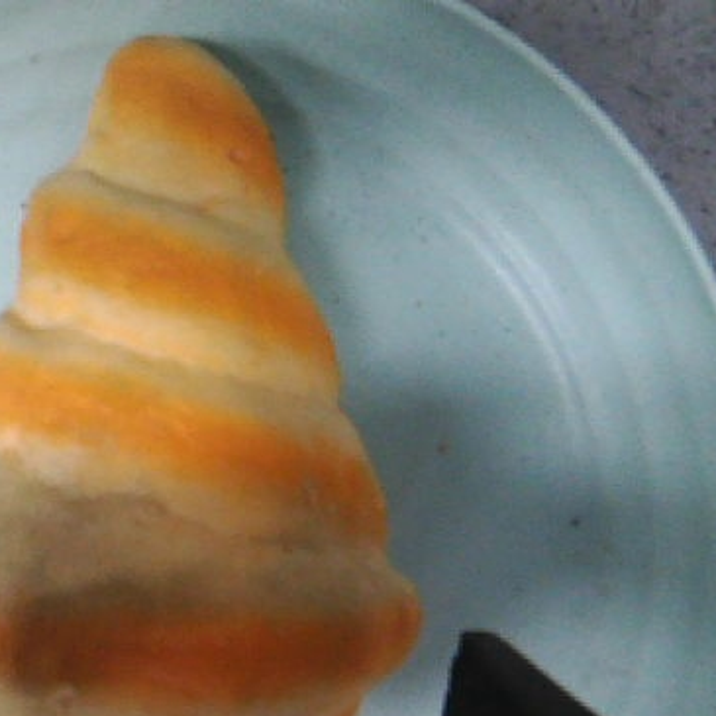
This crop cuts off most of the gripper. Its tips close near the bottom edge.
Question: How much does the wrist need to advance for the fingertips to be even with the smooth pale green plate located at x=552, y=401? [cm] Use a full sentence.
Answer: The along-axis distance from the fingertips to the smooth pale green plate located at x=552, y=401 works out to 8.0 centimeters.

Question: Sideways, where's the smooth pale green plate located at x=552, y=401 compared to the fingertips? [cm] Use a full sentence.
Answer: Lining my fingers up with the smooth pale green plate located at x=552, y=401 takes a sideways move of 6.5 centimeters to the right.

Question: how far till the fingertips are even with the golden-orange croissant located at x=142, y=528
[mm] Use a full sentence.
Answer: Only counting the approach direction, the golden-orange croissant located at x=142, y=528 is forward of the fingertip plane by 23 millimeters.

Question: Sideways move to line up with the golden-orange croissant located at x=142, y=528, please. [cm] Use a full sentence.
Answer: The arm's lateral step to align the jaws with the golden-orange croissant located at x=142, y=528 is 1.1 centimeters to the left.

